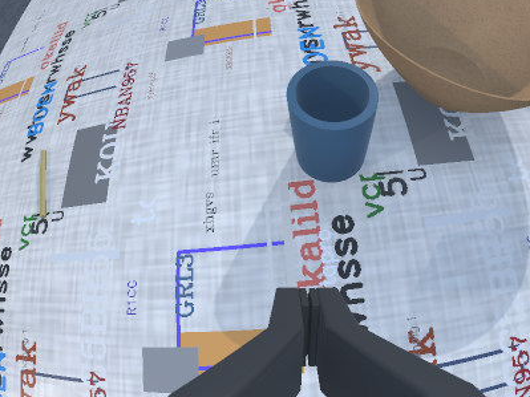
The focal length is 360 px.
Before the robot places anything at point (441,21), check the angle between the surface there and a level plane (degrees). 53
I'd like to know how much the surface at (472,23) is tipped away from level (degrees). 54
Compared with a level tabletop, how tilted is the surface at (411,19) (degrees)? 53
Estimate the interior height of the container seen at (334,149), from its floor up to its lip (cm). 5.0
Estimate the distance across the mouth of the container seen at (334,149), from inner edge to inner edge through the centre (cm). 3.5
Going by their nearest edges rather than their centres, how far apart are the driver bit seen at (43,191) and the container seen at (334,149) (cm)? 17.2
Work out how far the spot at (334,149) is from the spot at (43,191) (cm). 19.8
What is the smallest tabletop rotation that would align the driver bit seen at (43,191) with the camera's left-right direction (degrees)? 72
